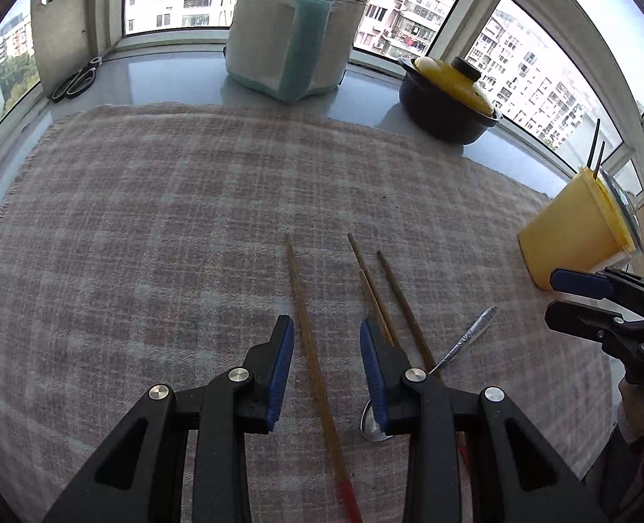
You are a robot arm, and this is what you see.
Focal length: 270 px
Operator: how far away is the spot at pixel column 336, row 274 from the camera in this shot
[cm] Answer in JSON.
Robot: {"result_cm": 19.3}
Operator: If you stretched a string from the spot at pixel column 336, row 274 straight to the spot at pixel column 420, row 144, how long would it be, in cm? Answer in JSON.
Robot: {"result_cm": 23.6}
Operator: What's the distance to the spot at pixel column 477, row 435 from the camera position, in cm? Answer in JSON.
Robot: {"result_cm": 5.7}
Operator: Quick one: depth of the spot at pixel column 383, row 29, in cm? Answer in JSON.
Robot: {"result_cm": 35.6}
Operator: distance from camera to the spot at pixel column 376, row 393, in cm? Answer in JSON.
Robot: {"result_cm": 7.8}
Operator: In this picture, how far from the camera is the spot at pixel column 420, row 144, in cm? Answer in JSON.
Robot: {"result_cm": 31.4}
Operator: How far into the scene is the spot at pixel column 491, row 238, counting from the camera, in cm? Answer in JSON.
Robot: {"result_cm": 26.8}
